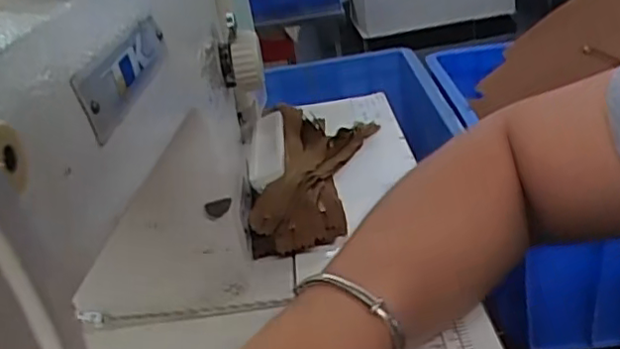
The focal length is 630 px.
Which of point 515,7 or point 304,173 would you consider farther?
point 515,7

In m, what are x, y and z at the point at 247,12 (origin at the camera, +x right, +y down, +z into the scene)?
(-0.052, -0.135, 0.525)

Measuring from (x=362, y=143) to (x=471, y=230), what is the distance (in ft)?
0.88

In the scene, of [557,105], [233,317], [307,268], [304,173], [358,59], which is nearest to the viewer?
[557,105]

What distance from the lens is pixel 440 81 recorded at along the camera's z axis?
1057 millimetres

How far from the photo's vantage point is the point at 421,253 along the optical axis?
316 millimetres

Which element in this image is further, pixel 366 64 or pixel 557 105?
pixel 366 64

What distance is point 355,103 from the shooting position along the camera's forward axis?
0.68m

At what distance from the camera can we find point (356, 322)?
0.28 m

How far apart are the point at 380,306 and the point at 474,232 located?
0.07 m

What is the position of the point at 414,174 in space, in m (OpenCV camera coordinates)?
(0.061, 0.000, 0.371)

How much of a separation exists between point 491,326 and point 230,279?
0.532ft

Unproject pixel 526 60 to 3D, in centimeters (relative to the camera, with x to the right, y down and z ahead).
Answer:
(30.3, -15.9, 88.6)

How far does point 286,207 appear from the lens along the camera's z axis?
472 millimetres

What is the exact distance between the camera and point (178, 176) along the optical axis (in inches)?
13.98

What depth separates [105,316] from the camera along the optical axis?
0.39m

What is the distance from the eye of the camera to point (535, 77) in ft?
2.97

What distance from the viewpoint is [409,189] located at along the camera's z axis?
35.9cm

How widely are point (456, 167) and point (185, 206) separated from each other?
0.16 m

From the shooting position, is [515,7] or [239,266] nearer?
[239,266]

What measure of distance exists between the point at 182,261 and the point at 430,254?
15.5 centimetres

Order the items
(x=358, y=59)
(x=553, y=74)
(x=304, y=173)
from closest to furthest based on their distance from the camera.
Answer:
(x=304, y=173), (x=553, y=74), (x=358, y=59)

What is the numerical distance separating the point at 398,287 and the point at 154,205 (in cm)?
15.0
